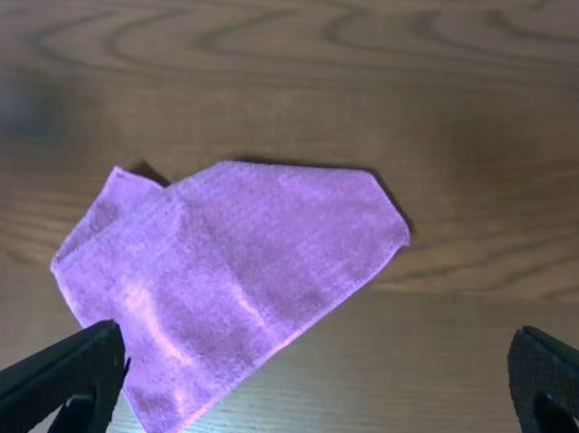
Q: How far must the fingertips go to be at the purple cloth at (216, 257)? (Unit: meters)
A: 0.252 metres
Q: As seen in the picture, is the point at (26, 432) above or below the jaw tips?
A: below
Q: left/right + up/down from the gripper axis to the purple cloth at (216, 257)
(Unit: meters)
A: left: 0.082 metres, then down: 0.103 metres
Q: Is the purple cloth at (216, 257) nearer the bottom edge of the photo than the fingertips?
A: no
